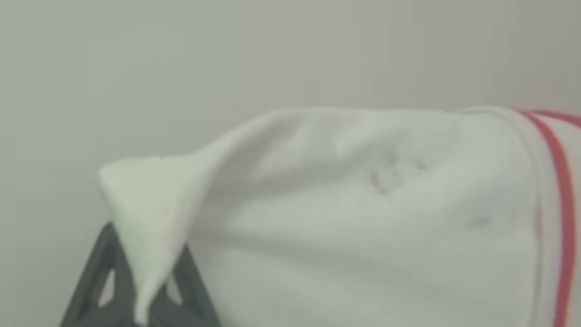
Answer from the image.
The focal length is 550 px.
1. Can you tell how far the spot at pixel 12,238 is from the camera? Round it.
10 in
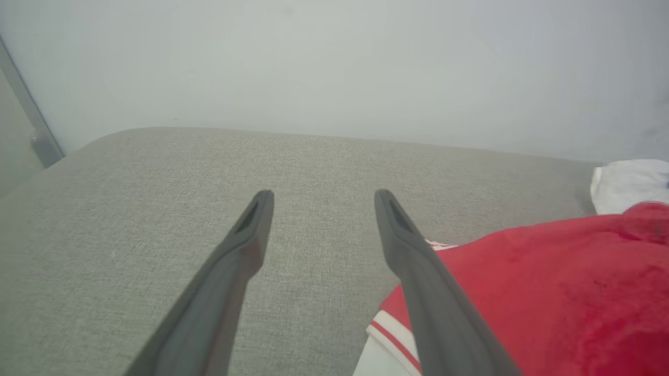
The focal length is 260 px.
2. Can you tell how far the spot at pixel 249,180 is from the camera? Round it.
11 in
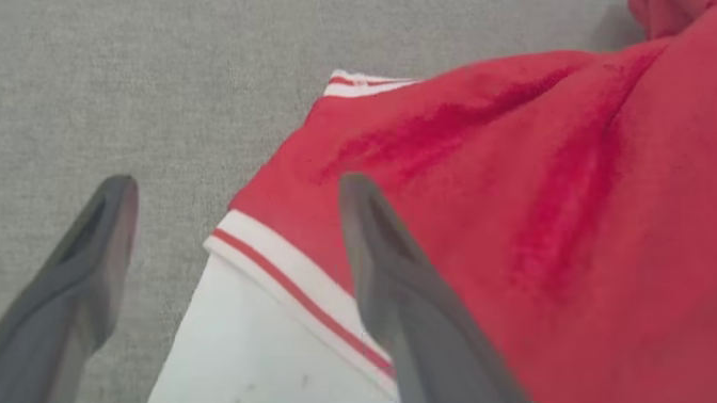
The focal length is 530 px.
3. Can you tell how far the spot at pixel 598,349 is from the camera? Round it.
7 in
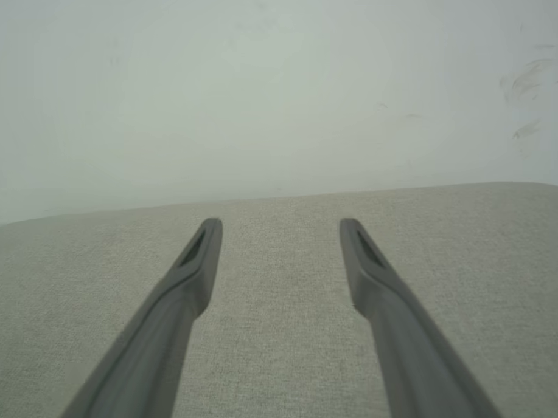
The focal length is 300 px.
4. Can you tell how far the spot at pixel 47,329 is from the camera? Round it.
12 in
